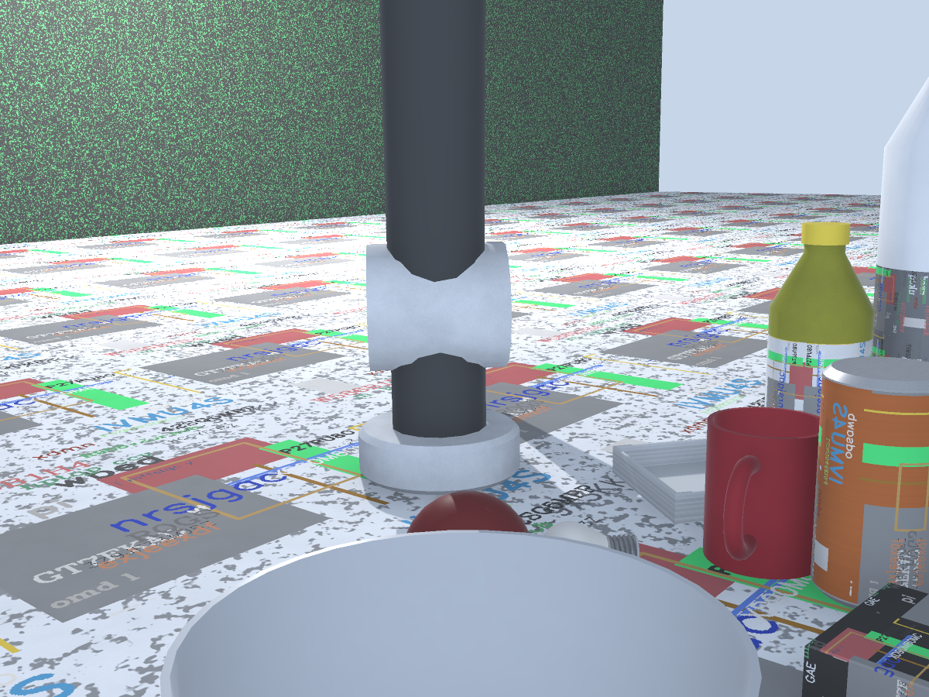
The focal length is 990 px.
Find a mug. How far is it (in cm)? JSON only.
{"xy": [769, 492], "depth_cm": 53.6}
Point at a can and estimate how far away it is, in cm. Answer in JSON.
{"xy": [872, 478], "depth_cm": 48.8}
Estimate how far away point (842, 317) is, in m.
0.627
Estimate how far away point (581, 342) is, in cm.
122.1
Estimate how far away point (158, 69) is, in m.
3.019
